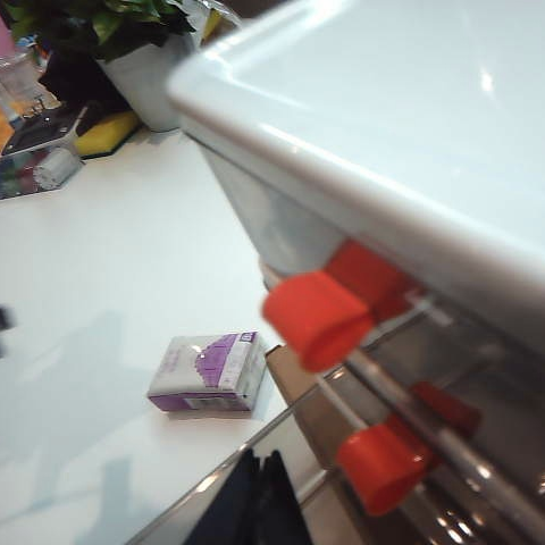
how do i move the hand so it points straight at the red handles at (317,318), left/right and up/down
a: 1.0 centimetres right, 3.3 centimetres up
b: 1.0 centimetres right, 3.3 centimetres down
a
